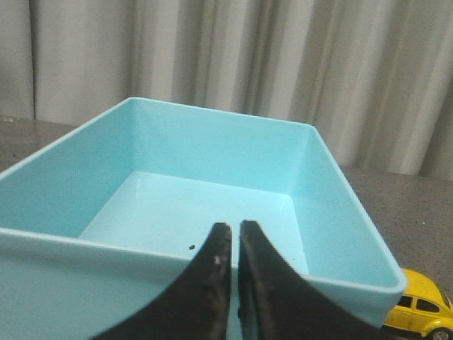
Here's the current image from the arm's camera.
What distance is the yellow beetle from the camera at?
0.300 m
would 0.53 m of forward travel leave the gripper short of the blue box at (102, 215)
no
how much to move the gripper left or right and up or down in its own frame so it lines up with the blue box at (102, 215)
left: 0.135 m, down: 0.117 m
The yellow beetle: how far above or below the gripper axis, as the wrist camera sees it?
down: 0.147 m
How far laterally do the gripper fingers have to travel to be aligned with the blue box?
left: 0.135 m
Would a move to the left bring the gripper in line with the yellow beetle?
no
